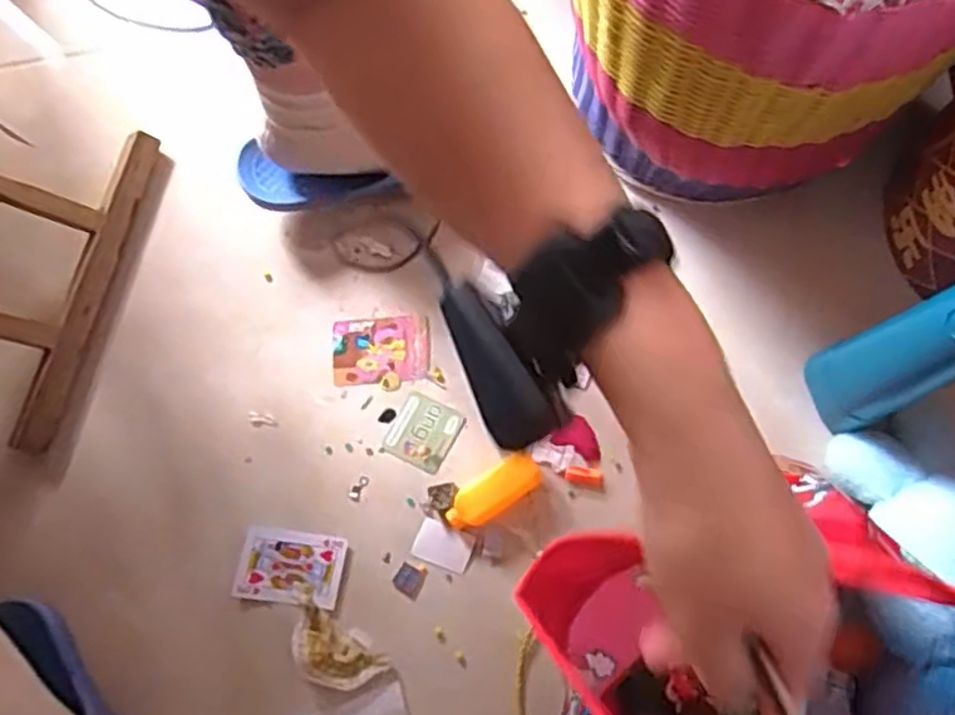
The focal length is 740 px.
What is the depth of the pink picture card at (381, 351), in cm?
68.6
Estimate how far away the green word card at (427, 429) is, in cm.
66.7
